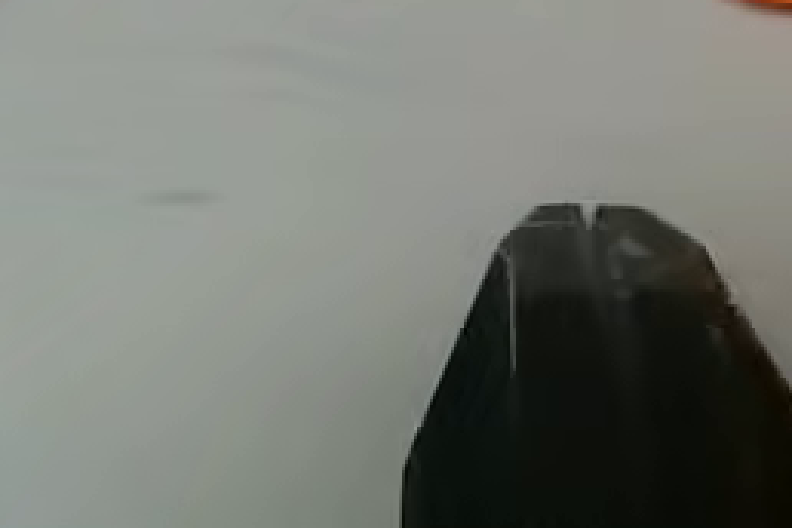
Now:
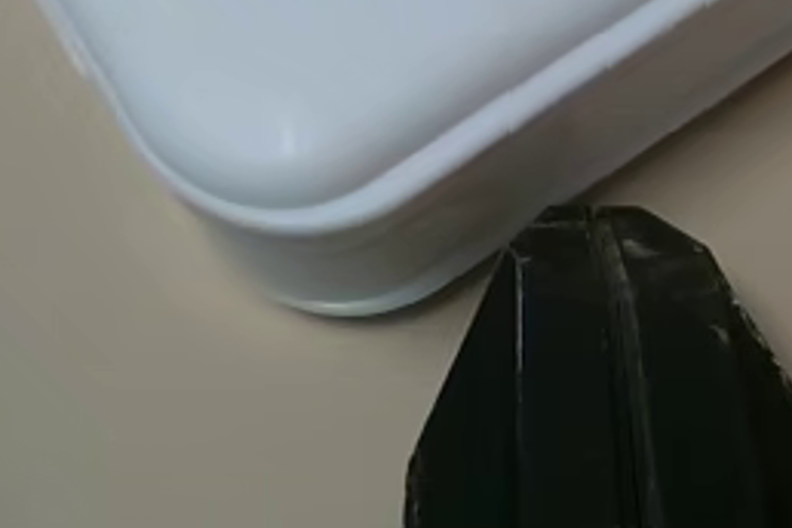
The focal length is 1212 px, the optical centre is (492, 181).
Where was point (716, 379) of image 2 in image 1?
on the gripper
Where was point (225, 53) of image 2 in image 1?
out of view
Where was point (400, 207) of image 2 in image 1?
out of view
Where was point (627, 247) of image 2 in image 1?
on the gripper
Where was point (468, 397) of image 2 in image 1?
on the gripper
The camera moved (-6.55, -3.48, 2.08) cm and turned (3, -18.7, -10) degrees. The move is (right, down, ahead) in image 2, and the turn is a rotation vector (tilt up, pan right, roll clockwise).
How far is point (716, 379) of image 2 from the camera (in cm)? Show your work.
In image 1: it moves with the camera, so can't triangulate
Depth ≈ 9.2 cm
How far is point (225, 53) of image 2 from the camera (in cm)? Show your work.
In image 1: out of view, so can't triangulate
Depth ≈ 10.4 cm
